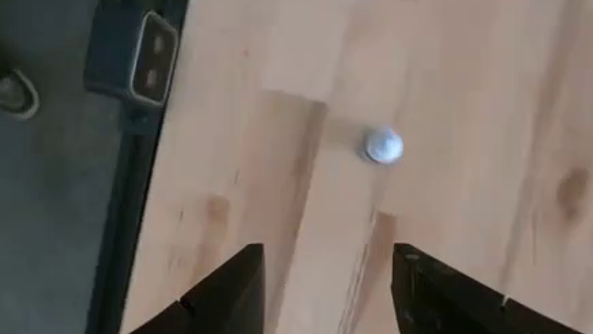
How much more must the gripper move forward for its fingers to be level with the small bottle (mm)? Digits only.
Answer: 124
